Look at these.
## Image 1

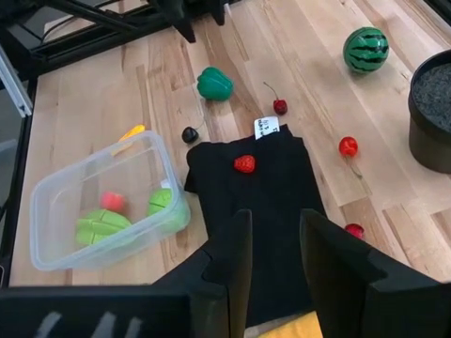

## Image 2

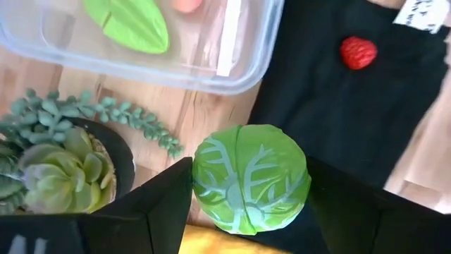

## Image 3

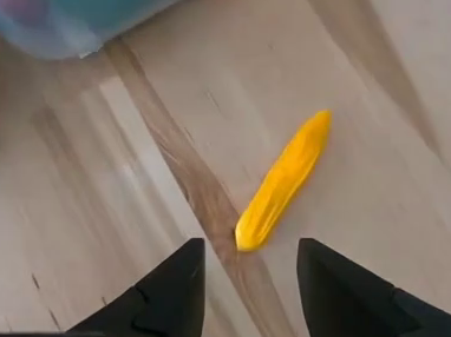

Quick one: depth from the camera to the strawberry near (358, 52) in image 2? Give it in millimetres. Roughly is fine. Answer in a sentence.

Its depth is about 188 mm.

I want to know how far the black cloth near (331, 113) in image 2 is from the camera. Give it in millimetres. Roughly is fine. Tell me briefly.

Roughly 199 mm.

